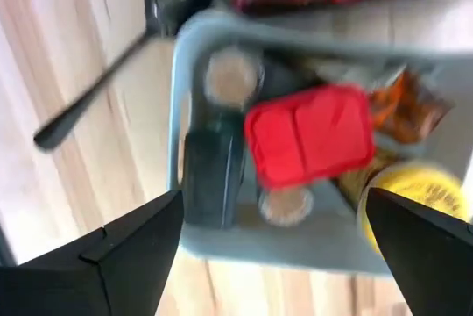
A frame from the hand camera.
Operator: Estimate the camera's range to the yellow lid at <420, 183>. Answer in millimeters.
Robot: About 129 mm from the camera.
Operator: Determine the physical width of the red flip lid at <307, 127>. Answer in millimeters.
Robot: 64 mm
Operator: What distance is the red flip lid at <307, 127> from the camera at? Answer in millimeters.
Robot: Somewhere near 149 mm.
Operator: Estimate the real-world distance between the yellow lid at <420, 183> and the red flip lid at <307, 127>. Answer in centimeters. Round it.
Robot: Close to 6 cm.
